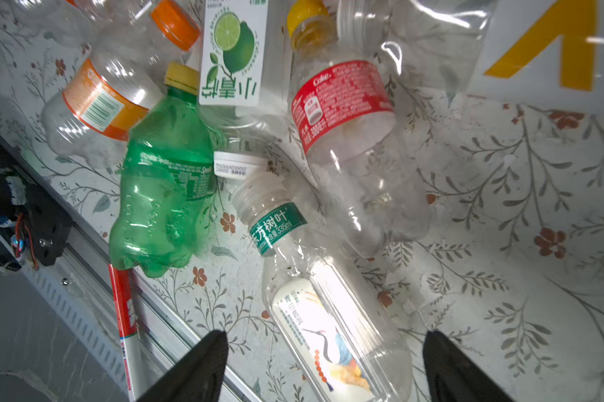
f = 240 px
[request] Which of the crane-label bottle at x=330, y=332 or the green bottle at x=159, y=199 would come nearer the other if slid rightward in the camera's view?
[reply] the green bottle
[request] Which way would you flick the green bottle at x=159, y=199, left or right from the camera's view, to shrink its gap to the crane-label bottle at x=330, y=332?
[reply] right
